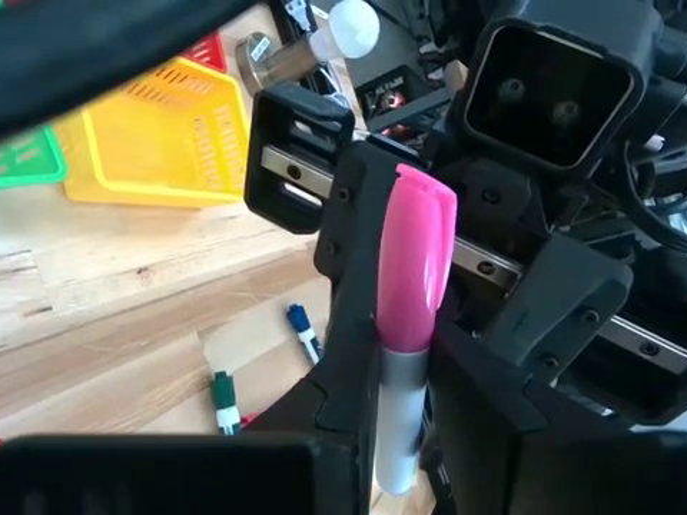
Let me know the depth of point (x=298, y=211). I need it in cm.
18.8 cm, roughly.
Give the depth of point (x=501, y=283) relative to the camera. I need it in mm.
Maybe 146 mm.
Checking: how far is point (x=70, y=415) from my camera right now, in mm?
Around 282 mm.
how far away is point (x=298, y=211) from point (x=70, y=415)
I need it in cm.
Straight line: 20.7 cm.
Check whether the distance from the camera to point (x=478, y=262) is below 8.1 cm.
no
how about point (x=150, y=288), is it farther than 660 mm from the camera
no
